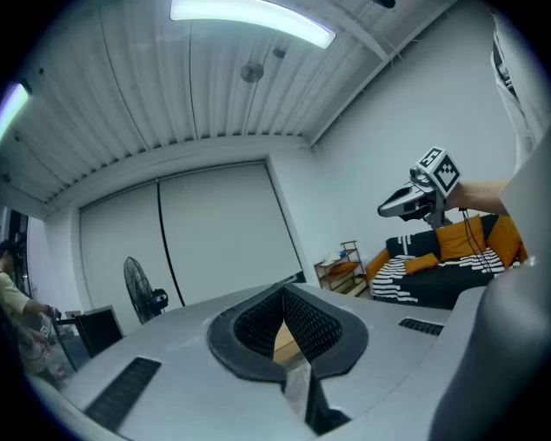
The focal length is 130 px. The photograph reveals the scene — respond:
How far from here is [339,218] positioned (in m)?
2.15

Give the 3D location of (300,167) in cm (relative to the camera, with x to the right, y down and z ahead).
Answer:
(41.8, -90.3, 212.1)

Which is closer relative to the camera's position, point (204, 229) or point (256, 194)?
point (204, 229)

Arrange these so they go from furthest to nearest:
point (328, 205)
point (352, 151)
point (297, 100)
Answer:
point (328, 205) > point (352, 151) > point (297, 100)

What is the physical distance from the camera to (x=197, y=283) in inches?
56.41

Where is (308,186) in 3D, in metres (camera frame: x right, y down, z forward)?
(0.547, -0.558, 2.079)

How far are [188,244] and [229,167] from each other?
1.27m

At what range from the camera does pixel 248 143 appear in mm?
1792

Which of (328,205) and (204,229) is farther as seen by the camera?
(328,205)

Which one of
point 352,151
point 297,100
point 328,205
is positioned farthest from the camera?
point 328,205

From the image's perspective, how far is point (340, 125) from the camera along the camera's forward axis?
172.1 centimetres

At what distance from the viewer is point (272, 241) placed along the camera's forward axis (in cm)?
188.9

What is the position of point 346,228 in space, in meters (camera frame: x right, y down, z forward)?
(1.254, 0.140, 2.159)

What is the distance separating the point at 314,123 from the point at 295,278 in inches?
106.52

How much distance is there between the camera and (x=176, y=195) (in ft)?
5.16

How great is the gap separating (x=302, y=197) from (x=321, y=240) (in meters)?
0.74

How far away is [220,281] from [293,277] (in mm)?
1159

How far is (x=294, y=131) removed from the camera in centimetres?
206.5

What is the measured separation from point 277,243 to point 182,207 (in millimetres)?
1432

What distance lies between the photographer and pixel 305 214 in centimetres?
193.3

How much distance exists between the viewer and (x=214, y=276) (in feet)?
5.01

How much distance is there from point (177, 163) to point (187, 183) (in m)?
0.31

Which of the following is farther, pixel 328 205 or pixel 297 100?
pixel 328 205
